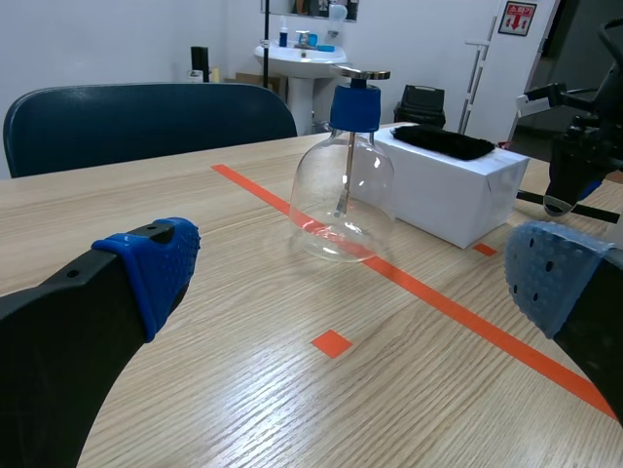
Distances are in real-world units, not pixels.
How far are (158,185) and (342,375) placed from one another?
1.047ft

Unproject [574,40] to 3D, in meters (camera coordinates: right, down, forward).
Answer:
(2.553, -1.969, 3.720)

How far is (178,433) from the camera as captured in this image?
187mm

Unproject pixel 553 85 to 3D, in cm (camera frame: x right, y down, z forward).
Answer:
(25.6, -16.7, 40.6)

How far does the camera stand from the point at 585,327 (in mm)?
83

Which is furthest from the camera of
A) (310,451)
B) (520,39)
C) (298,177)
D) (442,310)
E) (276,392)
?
(520,39)

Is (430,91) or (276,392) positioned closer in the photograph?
(276,392)

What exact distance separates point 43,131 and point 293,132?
0.39 meters

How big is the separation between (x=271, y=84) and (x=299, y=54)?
0.29m

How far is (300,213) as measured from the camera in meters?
0.33

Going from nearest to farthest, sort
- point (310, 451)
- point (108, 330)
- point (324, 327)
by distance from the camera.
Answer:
1. point (108, 330)
2. point (310, 451)
3. point (324, 327)

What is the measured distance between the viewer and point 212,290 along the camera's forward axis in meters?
0.29

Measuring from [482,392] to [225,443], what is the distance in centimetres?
15.1

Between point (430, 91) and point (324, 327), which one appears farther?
point (430, 91)

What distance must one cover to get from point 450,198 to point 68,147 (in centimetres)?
46.2

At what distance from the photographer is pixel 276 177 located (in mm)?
497

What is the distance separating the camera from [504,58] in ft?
7.86

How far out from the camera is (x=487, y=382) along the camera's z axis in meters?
0.23

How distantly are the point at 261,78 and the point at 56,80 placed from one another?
1.38m

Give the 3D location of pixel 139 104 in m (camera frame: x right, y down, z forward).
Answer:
(-0.252, -0.196, 0.548)

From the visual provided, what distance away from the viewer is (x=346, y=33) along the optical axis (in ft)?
8.08

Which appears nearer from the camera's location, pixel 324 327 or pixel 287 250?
pixel 324 327

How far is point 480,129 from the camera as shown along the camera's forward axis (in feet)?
8.40
